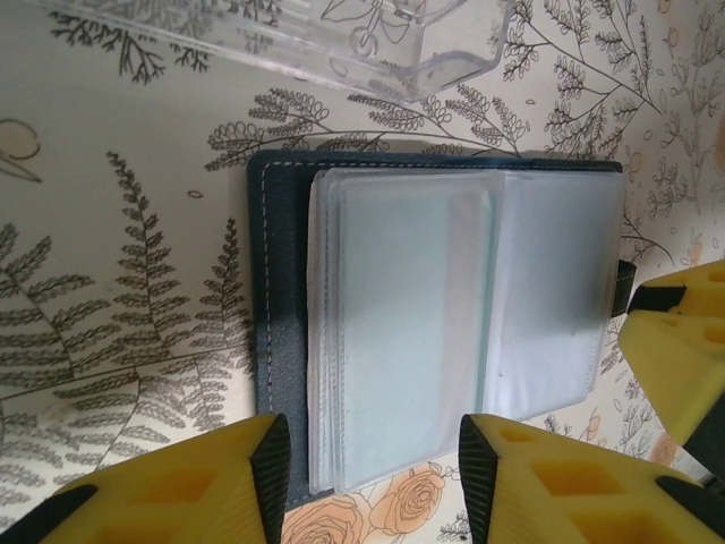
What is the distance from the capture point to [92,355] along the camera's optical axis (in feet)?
0.32

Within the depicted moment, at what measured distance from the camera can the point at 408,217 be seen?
0.12 meters

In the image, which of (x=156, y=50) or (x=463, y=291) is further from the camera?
(x=463, y=291)

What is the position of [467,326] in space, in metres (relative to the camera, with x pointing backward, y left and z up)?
(-0.145, -0.033, -0.018)

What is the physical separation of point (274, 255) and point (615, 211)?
0.470 ft

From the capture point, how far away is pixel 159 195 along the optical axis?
9.7cm

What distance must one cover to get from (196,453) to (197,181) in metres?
0.06

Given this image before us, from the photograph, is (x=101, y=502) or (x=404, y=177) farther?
(x=404, y=177)

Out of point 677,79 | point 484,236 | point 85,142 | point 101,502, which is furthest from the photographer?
point 677,79

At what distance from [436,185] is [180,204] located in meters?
0.07

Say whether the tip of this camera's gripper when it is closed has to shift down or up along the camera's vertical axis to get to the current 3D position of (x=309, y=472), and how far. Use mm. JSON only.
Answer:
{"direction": "down", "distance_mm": 24}

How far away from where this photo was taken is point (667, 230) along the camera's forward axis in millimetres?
226

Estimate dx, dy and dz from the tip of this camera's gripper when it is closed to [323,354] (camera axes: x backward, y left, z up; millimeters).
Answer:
(-26, 13, 12)

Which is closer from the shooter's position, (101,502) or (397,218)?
(101,502)

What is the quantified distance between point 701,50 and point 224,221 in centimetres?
23.4

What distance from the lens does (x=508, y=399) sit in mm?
166

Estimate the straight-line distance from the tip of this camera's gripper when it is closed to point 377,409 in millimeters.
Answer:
40

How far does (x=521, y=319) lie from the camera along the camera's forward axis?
0.16 metres

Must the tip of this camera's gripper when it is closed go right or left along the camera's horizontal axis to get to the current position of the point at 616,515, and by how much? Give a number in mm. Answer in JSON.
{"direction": "right", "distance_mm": 31}

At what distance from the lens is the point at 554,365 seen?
0.18 metres

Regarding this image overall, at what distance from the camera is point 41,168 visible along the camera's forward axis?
85mm

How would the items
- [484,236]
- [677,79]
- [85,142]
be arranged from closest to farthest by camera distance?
[85,142] < [484,236] < [677,79]

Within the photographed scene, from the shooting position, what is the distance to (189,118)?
0.10 meters

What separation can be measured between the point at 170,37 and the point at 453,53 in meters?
0.08

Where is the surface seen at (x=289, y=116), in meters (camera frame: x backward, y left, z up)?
(-0.109, 0.019, 0.039)

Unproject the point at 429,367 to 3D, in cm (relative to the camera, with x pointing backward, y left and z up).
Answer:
(-14.0, -2.0, -3.0)
